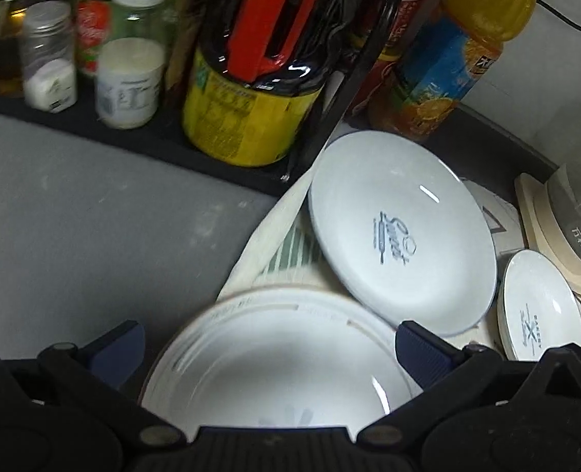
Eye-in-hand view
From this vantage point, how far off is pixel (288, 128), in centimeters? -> Roughly 26.9 cm
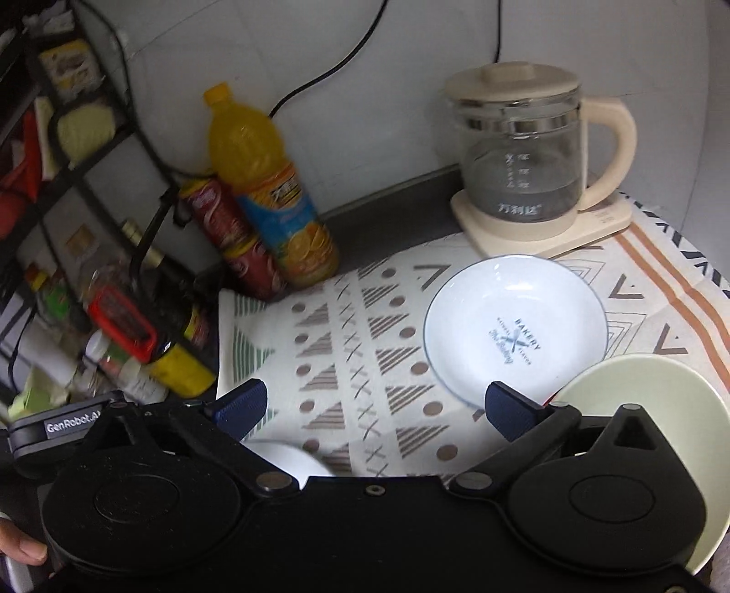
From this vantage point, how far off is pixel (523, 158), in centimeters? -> Roughly 27.3 cm
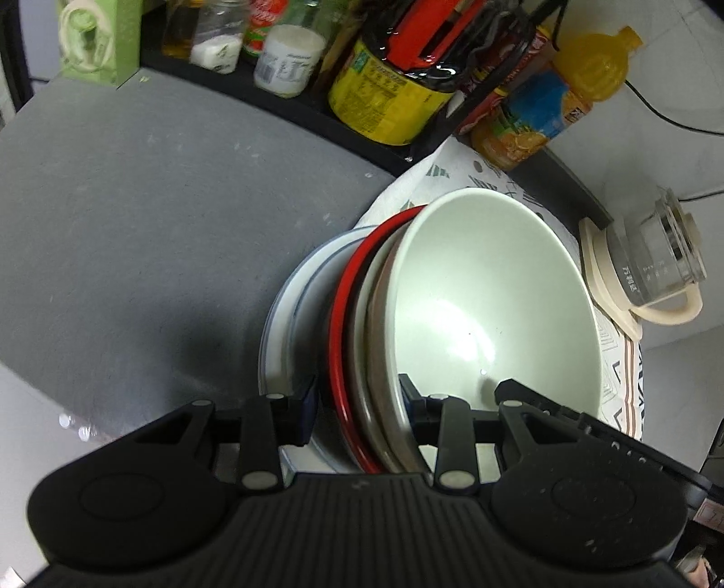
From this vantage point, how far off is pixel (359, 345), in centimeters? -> Roughly 11.8 cm
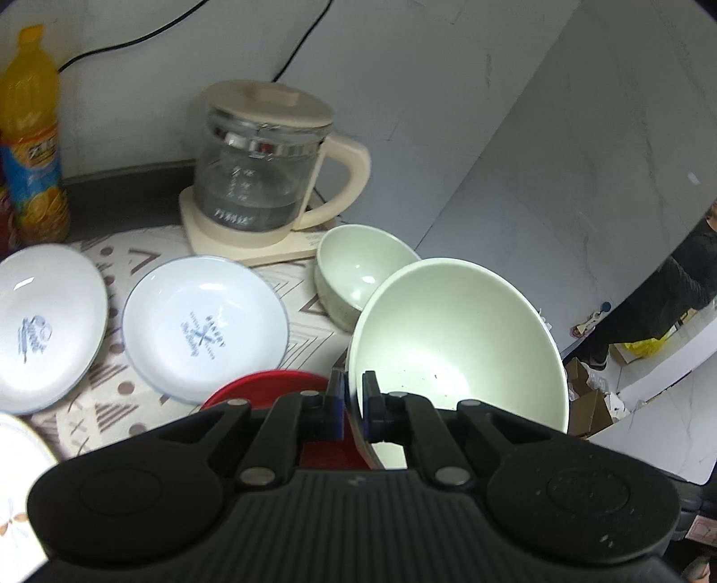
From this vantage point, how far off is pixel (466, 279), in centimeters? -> Roughly 19.6 cm
